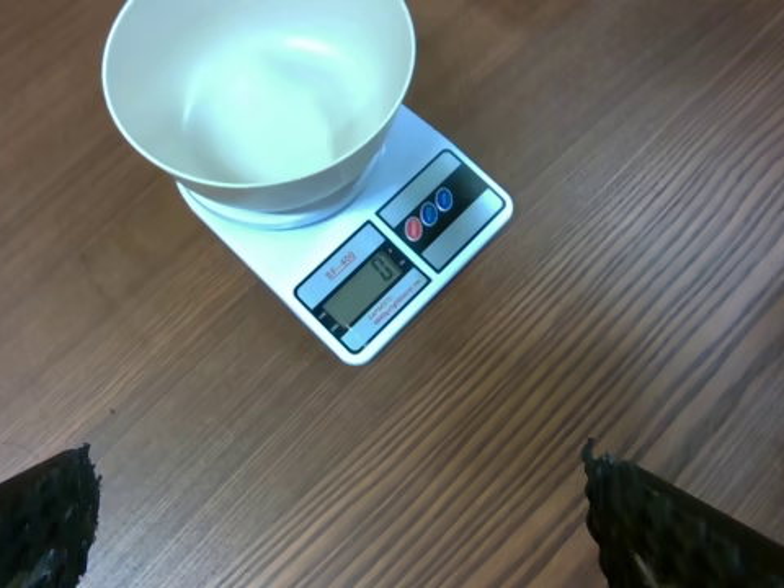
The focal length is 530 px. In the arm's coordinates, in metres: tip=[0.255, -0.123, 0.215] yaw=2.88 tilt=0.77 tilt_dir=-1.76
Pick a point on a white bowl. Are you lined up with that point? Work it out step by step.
White bowl: pixel (257, 84)
Going straight down, the gripper lands at: (377, 472)
Offset right in the picture ≈ -0.076 m
Offset up in the picture ≈ 0.240 m
Picture right, in the arm's axes = (cos(yaw), sin(yaw)) = (cos(2.88), sin(2.88)) = (-0.966, 0.259)
Picture up, in the arm's axes = (-sin(yaw), cos(yaw)) = (-0.259, -0.966)
Move = offset right * picture right + offset up * picture up = -0.076 * (-0.966, 0.259) + 0.240 * (-0.259, -0.966) = (0.011, -0.252) m
Goal = tip + move = (0.255, -0.123) + (0.011, -0.252) = (0.266, -0.375) m
Length of the move = sqrt(0.011^2 + (-0.252)^2) = 0.252 m
Lined up (within 0.02 m)? 0.252 >= 0.02, so no
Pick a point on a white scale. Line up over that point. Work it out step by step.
White scale: pixel (358, 258)
Going straight down, the gripper lands at: (377, 472)
Offset right in the picture ≈ -0.010 m
Offset up in the picture ≈ 0.126 m
Picture right, in the arm's axes = (cos(yaw), sin(yaw)) = (cos(2.88), sin(2.88)) = (-0.966, 0.259)
Picture up, in the arm's axes = (-sin(yaw), cos(yaw)) = (-0.259, -0.966)
Move = offset right * picture right + offset up * picture up = -0.010 * (-0.966, 0.259) + 0.126 * (-0.259, -0.966) = (-0.023, -0.124) m
Goal = tip + move = (0.255, -0.123) + (-0.023, -0.124) = (0.232, -0.247) m
Length of the move = sqrt((-0.023)^2 + (-0.124)^2) = 0.126 m
Lined up to begin with (within 0.02 m)? 0.126 >= 0.02, so no
